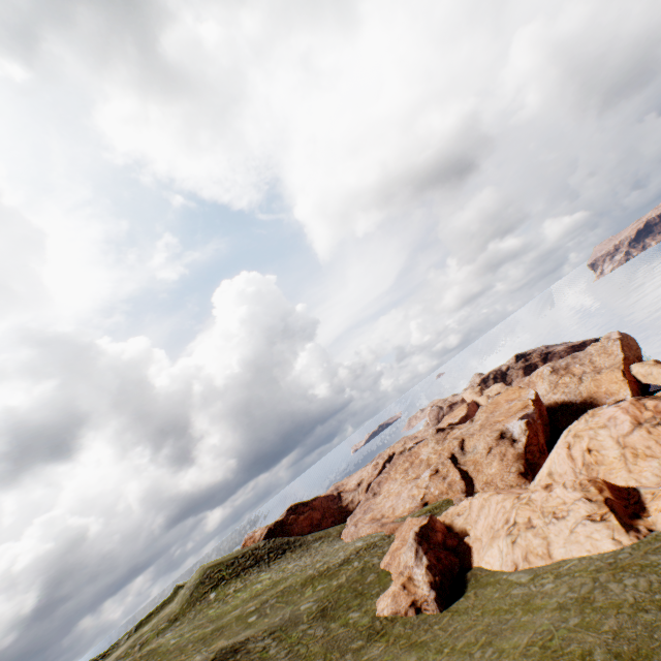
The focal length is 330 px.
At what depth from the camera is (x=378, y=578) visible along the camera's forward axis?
26844 mm

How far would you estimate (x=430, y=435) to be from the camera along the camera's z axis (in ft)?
230

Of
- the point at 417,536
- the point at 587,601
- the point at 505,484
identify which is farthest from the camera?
the point at 505,484

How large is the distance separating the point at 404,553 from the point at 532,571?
1096 cm

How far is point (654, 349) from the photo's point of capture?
65.2m

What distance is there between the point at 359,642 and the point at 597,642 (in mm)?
13186

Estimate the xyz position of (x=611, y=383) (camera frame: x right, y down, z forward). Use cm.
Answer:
(4535, 857, 5325)

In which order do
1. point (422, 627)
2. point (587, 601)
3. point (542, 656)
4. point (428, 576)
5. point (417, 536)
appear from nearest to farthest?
point (542, 656) → point (587, 601) → point (422, 627) → point (428, 576) → point (417, 536)

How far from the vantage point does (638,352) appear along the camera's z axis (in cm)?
6091

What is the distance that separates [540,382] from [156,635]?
256ft

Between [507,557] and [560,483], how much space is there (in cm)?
617

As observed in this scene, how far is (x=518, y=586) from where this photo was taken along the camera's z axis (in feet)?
58.0

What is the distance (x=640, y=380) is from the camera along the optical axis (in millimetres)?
50500

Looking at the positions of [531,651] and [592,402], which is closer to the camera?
[531,651]

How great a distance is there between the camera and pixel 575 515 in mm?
19062

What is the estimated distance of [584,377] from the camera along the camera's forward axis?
60.5 m

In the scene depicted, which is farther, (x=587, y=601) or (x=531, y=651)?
(x=587, y=601)

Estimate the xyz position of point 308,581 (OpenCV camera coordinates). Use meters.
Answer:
(-2.19, 24.78, 32.56)

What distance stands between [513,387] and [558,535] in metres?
44.0

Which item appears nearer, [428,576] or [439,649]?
[439,649]

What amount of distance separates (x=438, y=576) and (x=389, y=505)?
29257 millimetres

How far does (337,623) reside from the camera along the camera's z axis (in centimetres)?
2188

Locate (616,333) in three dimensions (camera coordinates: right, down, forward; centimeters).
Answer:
(5457, 49, 6316)
